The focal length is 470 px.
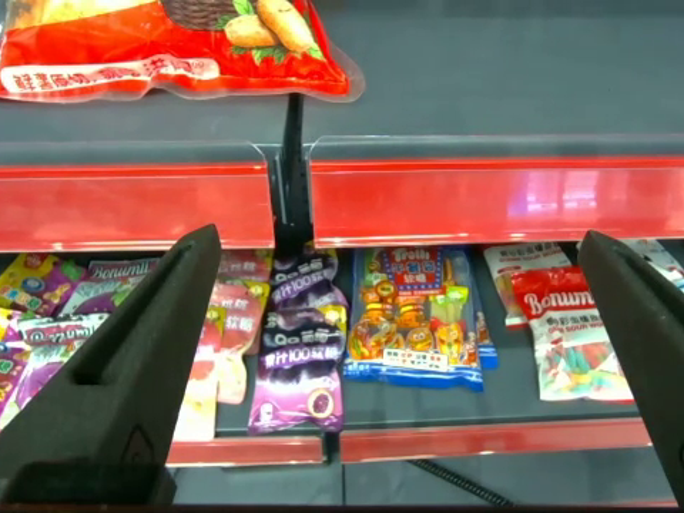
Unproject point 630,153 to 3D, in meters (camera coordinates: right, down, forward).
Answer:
(0.136, -0.049, 0.211)

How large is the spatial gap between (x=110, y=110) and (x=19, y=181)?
5.4cm

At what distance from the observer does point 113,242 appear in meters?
0.225

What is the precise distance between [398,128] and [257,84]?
7.3 centimetres

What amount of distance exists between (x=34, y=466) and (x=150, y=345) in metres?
0.025

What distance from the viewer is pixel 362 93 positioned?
0.239 m

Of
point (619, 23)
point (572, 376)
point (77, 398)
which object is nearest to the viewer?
point (77, 398)

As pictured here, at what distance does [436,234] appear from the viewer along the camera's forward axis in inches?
8.72

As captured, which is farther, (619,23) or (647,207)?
(619,23)

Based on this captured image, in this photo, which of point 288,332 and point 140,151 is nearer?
point 140,151

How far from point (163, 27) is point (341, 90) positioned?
0.325 ft

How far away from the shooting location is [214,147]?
21.7cm

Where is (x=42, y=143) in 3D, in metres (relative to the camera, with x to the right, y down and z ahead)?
(-0.138, -0.052, 0.222)

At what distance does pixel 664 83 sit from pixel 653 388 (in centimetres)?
21.8

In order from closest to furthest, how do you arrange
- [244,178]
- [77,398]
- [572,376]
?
1. [77,398]
2. [244,178]
3. [572,376]

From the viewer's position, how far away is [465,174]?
20.6 centimetres

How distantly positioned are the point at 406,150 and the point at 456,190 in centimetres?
3.0

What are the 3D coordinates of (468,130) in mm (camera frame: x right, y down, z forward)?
(60, -60, 219)

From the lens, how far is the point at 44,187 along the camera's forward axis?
0.212 meters

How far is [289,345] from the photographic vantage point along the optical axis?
1.503 feet

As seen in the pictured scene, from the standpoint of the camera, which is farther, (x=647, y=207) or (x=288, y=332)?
(x=288, y=332)

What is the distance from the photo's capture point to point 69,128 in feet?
0.749

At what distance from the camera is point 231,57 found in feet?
0.774
